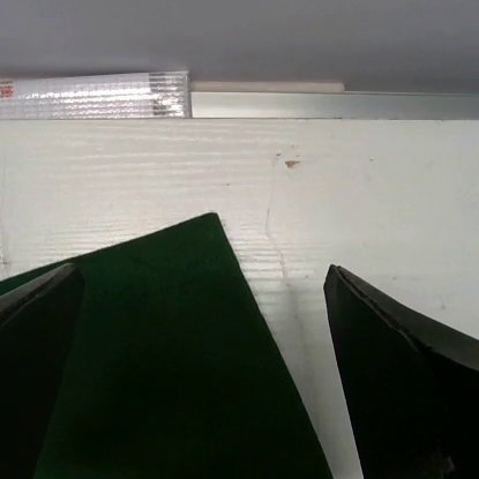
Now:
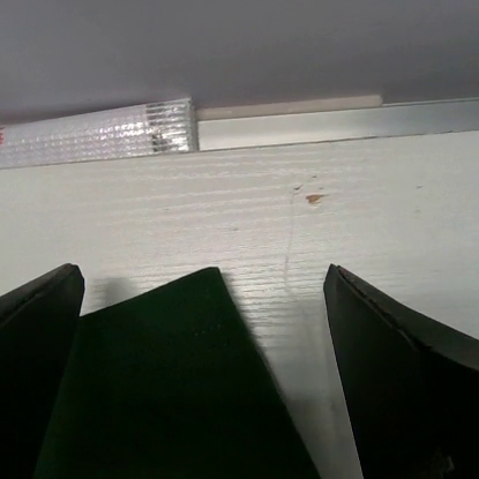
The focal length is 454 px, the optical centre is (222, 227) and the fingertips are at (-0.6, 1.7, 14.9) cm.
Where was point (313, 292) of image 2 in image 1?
[287, 238]
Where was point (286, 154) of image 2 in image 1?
[270, 126]
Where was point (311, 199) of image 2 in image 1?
[289, 164]
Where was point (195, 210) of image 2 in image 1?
[195, 167]
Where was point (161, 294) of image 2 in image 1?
[167, 234]
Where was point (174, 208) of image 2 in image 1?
[177, 164]
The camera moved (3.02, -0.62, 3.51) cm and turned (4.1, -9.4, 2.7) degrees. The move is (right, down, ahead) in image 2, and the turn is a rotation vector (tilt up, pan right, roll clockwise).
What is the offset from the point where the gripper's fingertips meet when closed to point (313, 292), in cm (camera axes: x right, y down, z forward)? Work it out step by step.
In image 1: (287, 238)
Lens distortion: small
Without the rotation = (287, 238) rotated by (-4.1, 9.4, -2.7) degrees = (367, 267)
Parallax in x = 367 - 313 = 54 px
Pixels from centre = 367 - 222 = 145 px
Depth = (focal length · move right - pixels from centre · move ahead) / parallax = (454 · 3.02 - 145 · 3.51) / 54 = (1371.08 - 508.95) / 54 = 862.13 / 54 = 16.0 cm
Right of the camera = (x - centre x) · depth / focal length = (313 - 222) · 16.0 / 454 = 3.2 cm
Down from the camera = (y - centre y) · depth / focal length = (292 - 227) · 16.0 / 454 = 2.3 cm
Offset = (right, down, depth) - fingertips = (3.2, 2.3, 16.0) - (-0.6, 1.7, 14.9) = (3.8, 0.6, 1.1) cm
Between the fingers? maybe
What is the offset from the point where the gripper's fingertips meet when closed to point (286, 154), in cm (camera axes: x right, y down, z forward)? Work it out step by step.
In image 1: (270, 126)
Lens distortion: small
Without the rotation = (270, 126) rotated by (-4.1, 9.4, -2.7) degrees = (342, 153)
Parallax in x = 342 - 286 = 56 px
Pixels from centre = 342 - 222 = 120 px
Depth = (focal length · move right - pixels from centre · move ahead) / parallax = (454 · 3.02 - 120 · 3.51) / 56 = (1371.08 - 421.2) / 56 = 949.88 / 56 = 17.0 cm
Right of the camera = (x - centre x) · depth / focal length = (286 - 222) · 17.0 / 454 = 2.4 cm
Down from the camera = (y - centre y) · depth / focal length = (154 - 227) · 17.0 / 454 = -2.7 cm
Offset = (right, down, depth) - fingertips = (2.4, -2.7, 17.0) - (-0.6, 1.7, 14.9) = (3.0, -4.4, 2.1) cm
Between the fingers? no
